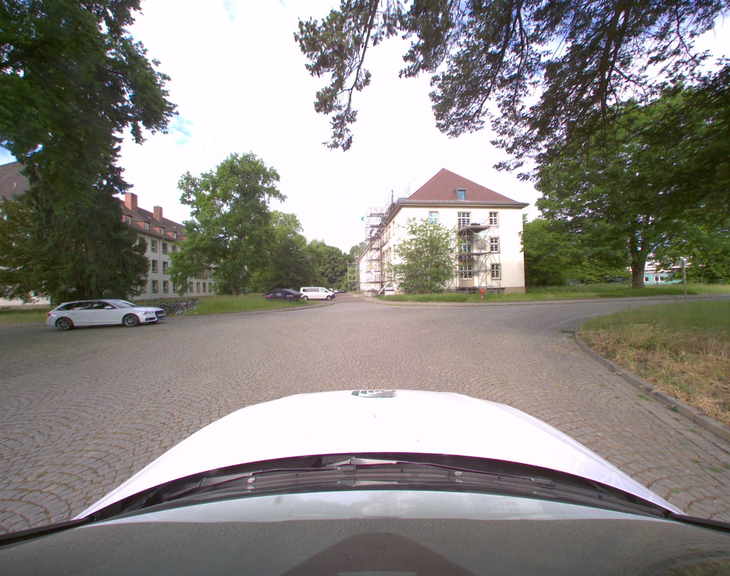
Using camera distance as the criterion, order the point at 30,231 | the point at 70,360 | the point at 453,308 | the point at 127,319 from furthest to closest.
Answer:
the point at 30,231 → the point at 453,308 → the point at 127,319 → the point at 70,360

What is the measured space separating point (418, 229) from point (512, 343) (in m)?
22.2

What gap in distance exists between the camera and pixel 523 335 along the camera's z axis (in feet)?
27.5

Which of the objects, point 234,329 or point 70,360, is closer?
point 70,360

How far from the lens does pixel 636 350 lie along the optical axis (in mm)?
5188

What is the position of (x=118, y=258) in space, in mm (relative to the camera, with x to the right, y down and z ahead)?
(-22989, -2522, 24960)

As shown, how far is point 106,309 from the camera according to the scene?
13.5 meters

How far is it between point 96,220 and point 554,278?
63.3 m

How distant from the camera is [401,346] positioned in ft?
23.0

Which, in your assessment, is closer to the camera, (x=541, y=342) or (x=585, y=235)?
(x=541, y=342)

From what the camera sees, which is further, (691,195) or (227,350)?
(227,350)

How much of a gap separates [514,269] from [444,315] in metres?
27.4

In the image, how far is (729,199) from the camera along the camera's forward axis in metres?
4.64

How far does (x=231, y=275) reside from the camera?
41519mm

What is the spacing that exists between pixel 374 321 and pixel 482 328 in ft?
15.1

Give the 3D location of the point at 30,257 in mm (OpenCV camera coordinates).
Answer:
(-25787, -2183, 20768)

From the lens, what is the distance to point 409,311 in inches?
680

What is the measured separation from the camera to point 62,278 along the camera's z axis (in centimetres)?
2113

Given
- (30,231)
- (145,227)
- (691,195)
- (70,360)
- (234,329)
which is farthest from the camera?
(145,227)

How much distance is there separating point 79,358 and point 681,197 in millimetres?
13620

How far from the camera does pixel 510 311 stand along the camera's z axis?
15461mm

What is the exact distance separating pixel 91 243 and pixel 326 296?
24.7 metres

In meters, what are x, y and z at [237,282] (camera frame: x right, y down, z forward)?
(-18.94, -0.57, 39.14)
